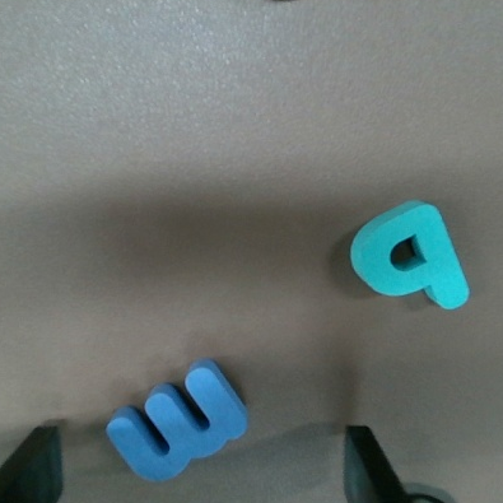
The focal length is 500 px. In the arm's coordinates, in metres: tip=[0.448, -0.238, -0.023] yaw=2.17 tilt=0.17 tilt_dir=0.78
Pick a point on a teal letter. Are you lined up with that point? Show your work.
Teal letter: pixel (409, 256)
Spot straight below the gripper: (203, 437)
Error right in the image ≈ 0.061 m
Error up in the image ≈ 0.064 m
Image right, in the arm's axes = (cos(yaw), sin(yaw)) = (cos(2.17), sin(2.17)) = (-0.564, 0.826)
Image up, in the arm's axes = (-sin(yaw), cos(yaw)) = (-0.826, -0.564)
Move = error right * image right + error up * image up = 0.061 * (-0.564, 0.826) + 0.064 * (-0.826, -0.564) = (-0.087, 0.014) m
New position = tip + move = (0.448, -0.238) + (-0.087, 0.014) = (0.361, -0.224) m
Length of the move = sqrt((-0.087)^2 + 0.014^2) = 0.088 m
Lined up (within 0.02 m)? 0.088 >= 0.02, so no
